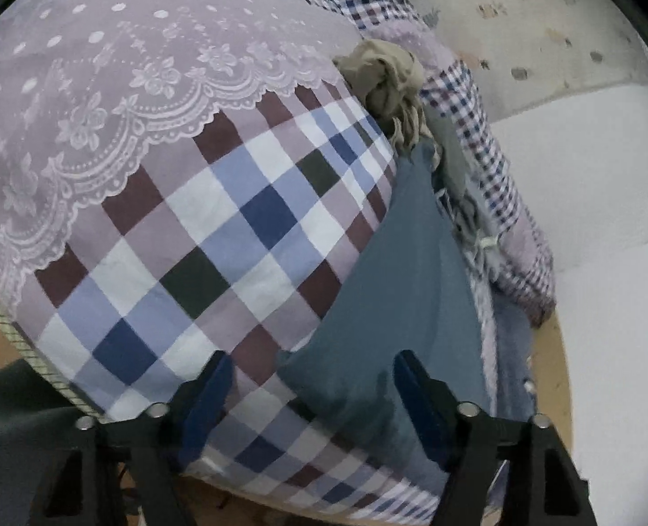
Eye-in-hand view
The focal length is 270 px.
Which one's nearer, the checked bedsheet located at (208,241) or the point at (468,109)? the checked bedsheet located at (208,241)
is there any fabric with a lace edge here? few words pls Yes, at the upper left.
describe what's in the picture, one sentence A pile of fabrics, including checked cloth, a pale lace-edged piece and a plain blue-grey cloth, sits in front of two dark gripper fingers.
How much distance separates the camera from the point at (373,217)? 0.194 m
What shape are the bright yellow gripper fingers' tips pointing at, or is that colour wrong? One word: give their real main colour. Black
